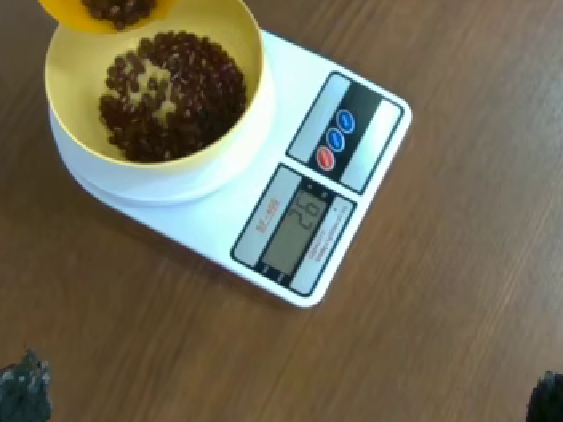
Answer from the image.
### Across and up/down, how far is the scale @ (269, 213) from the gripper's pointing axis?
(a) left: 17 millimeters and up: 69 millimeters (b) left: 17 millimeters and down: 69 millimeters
b

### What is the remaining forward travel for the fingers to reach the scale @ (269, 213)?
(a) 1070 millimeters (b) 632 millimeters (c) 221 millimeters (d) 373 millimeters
c

